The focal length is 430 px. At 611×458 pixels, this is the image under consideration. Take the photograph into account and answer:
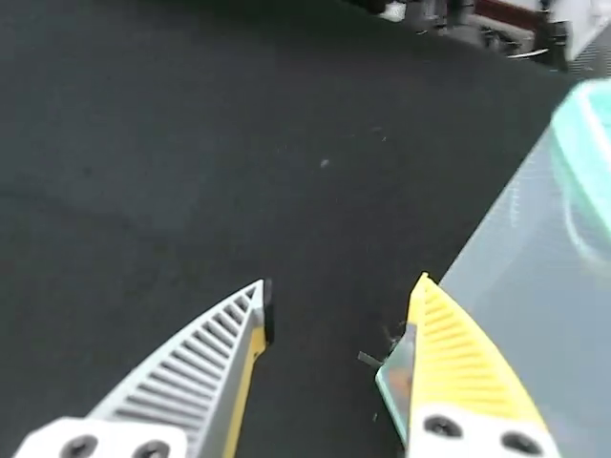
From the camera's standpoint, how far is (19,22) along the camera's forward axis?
354 mm

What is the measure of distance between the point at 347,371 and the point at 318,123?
0.641 feet

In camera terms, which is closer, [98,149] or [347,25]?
[98,149]

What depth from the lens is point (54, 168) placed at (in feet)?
0.990

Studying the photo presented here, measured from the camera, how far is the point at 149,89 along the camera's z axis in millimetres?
345

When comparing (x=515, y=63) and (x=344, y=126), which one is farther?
(x=515, y=63)

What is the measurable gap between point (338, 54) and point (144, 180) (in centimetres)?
21.1

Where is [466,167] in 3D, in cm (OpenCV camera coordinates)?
(14.3, -4.6, 36.3)

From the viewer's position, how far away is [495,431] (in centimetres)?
7.7

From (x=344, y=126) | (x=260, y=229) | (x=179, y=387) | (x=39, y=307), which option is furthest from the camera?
(x=344, y=126)

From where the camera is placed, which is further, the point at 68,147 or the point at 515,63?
the point at 515,63

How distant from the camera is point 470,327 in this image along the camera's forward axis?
109 millimetres

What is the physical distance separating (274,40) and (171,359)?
0.353 metres

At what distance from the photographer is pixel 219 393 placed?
8.8cm

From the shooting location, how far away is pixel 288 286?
29.1cm

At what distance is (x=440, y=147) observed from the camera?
1.207 ft

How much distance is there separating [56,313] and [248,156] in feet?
0.544

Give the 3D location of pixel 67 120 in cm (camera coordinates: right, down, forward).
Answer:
(-16.7, -7.5, 32.0)

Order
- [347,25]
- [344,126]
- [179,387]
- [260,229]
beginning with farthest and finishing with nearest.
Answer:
[347,25], [344,126], [260,229], [179,387]

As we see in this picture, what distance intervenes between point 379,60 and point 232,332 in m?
0.354

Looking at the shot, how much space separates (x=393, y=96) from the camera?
385 millimetres

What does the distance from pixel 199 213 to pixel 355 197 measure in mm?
118

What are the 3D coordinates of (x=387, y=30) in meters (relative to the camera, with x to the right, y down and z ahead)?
(0.089, -0.187, 0.422)
